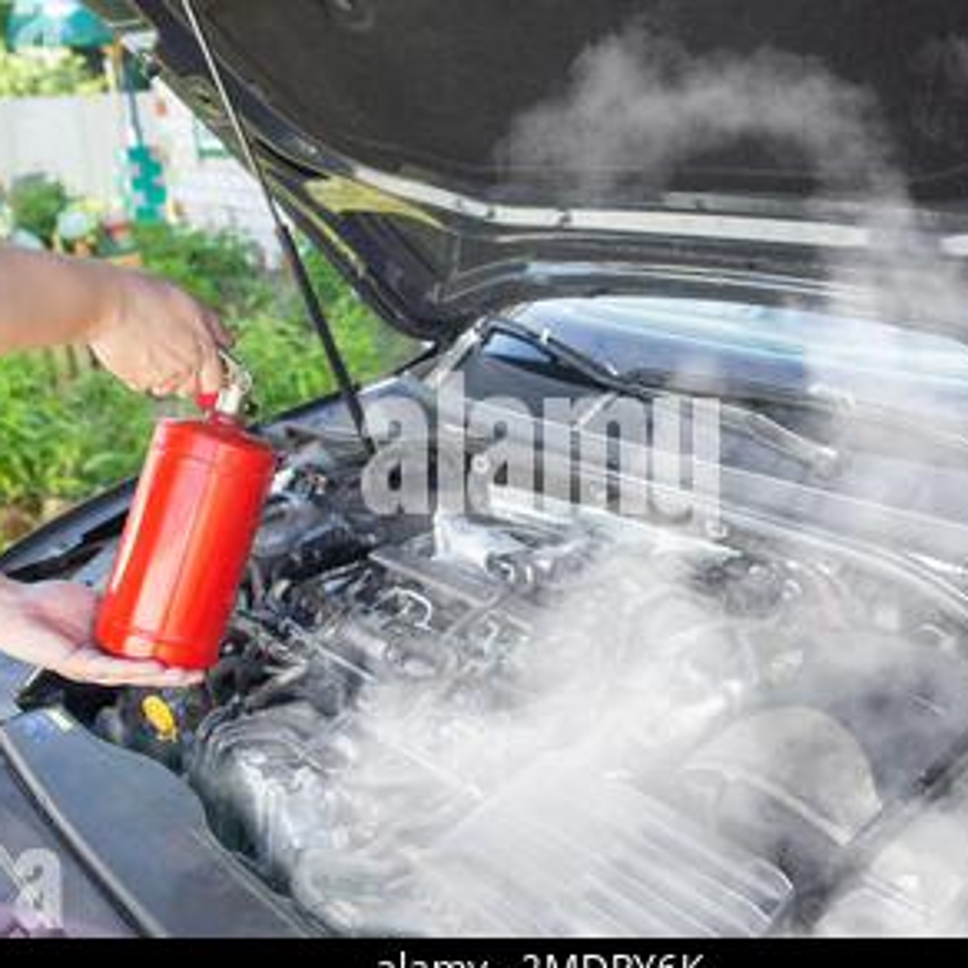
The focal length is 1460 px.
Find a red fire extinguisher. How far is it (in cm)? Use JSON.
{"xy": [187, 535], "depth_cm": 147.6}
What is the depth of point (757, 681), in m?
1.48
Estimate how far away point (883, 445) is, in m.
1.71
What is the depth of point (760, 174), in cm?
156.0
